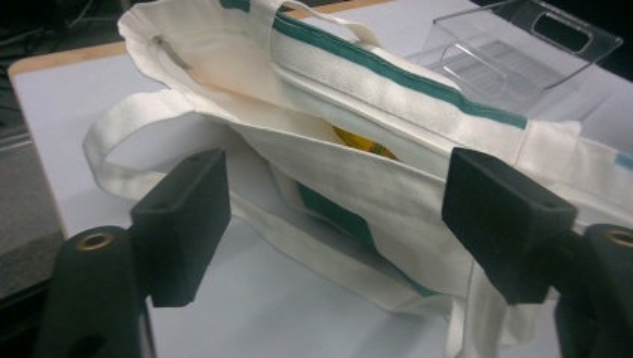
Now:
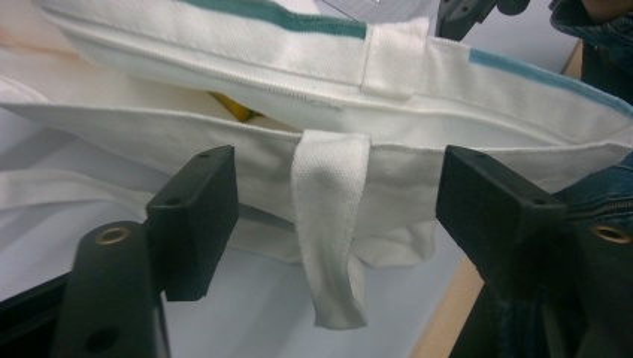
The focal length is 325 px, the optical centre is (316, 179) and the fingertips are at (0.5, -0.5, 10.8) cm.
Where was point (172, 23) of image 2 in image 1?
[378, 92]
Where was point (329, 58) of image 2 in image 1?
[493, 139]
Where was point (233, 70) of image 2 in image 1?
[417, 134]
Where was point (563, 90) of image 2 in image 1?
out of view
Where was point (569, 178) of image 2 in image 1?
out of view
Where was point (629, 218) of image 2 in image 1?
out of view
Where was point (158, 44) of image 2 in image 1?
[363, 104]
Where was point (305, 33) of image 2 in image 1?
[477, 117]
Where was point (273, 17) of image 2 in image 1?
[456, 101]
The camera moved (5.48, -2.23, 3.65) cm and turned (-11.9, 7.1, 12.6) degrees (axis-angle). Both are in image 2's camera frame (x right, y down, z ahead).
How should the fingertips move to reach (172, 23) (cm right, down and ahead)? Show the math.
Same point in image 1: (378, 92)
Lens distortion: small
With the camera's turn undone = (378, 92) rotated by (11.9, -7.1, -12.6) degrees = (311, 8)
Shift in x = 311 - 172 = 139 px
Pixels from centre = 311 - 316 = -5 px
Depth = (focal length · move right - pixels from centre · move ahead) / shift = (325 · 5.48 - (-5) · 3.65) / 139 = (1781 - (-18.25)) / 139 = 1799.25 / 139 = 12.9 cm
Right of the camera = (x - centre x) · depth / focal length = (172 - 316) · 12.9 / 325 = -5.7 cm
Down from the camera = (y - centre y) · depth / focal length = (23 - 179) · 12.9 / 325 = -6.2 cm
From the fingertips = (right, down, depth) - fingertips = (-5.7, -6.2, 12.9) - (0.5, -0.5, 10.8) = (-6.2, -5.7, 2.1) cm
Between the fingers? no
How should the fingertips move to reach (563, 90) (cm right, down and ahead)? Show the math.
Same point in image 1: out of view, so can't triangulate
Estimated depth ≈ 14.3 cm
Right of the camera ≈ 11.0 cm
Down from the camera ≈ -4.0 cm
From the fingertips = (right, down, depth) - fingertips = (11.0, -4.0, 14.3) - (0.5, -0.5, 10.8) = (10.5, -3.5, 3.5) cm
Between the fingers? no
